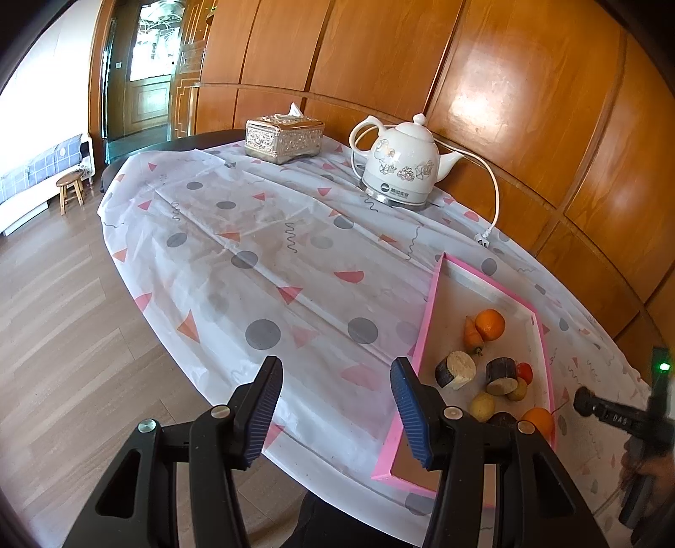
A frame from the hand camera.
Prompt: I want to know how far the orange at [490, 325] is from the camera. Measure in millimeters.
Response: About 261 mm

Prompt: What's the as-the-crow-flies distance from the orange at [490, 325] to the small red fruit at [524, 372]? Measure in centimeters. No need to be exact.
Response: About 7 cm

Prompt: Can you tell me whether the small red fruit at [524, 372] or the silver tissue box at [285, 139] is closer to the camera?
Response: The small red fruit

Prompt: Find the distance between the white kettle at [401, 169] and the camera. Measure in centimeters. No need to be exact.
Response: About 44 cm

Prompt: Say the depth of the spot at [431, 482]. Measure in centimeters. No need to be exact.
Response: About 15 cm

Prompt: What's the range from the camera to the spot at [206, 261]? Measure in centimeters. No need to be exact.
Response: About 26 cm

